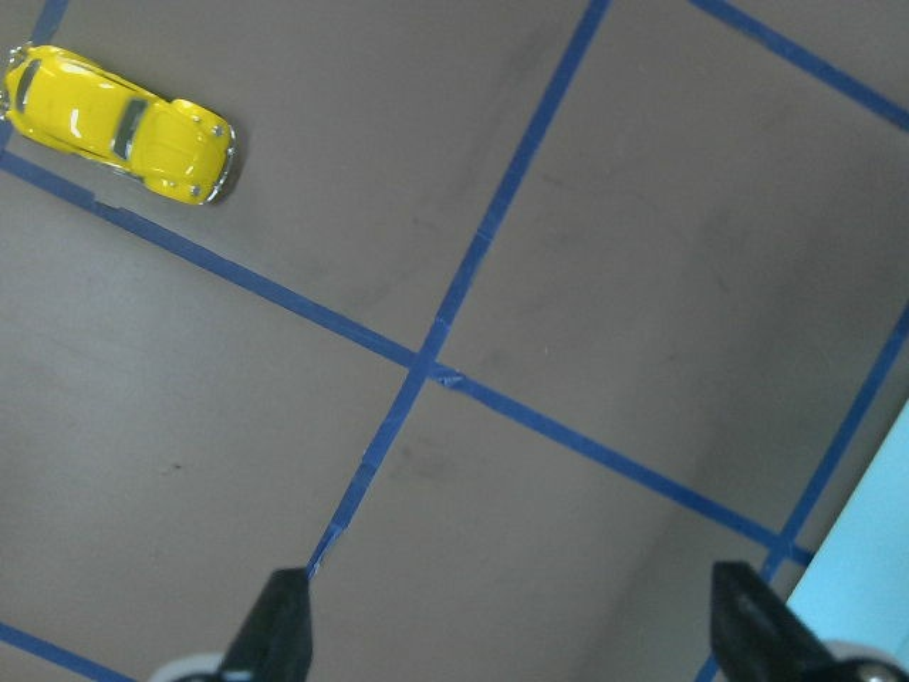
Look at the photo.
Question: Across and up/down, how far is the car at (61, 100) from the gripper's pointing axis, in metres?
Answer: 0.196 metres to the left / 0.153 metres up.

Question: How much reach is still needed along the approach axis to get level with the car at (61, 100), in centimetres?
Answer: ~16.2 centimetres.

